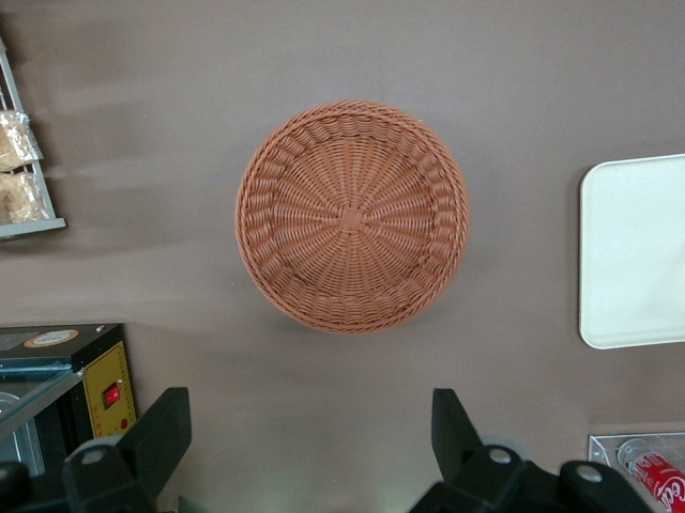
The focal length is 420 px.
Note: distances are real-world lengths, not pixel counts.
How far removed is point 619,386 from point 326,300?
45.7 centimetres

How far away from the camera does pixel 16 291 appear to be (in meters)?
0.603

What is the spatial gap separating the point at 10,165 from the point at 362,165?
0.451m

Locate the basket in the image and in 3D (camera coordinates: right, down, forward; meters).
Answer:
(350,216), at (0.007, -0.062, 0.560)

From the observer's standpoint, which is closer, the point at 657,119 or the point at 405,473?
the point at 657,119

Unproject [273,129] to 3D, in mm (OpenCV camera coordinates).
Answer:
(-96, -176, 551)

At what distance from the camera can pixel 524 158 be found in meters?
0.554

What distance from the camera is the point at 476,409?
629 mm

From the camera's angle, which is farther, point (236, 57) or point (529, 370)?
point (529, 370)

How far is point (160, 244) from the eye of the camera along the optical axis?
586 mm

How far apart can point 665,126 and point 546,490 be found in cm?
62.4

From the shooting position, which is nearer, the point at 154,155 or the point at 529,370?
the point at 154,155

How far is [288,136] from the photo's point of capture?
504 millimetres

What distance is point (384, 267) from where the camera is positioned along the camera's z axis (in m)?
0.573

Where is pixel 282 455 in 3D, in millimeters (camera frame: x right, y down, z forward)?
(-100, 305, 651)

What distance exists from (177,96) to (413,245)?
37.1 cm

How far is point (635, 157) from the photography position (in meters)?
0.550

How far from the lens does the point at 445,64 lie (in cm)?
53.1
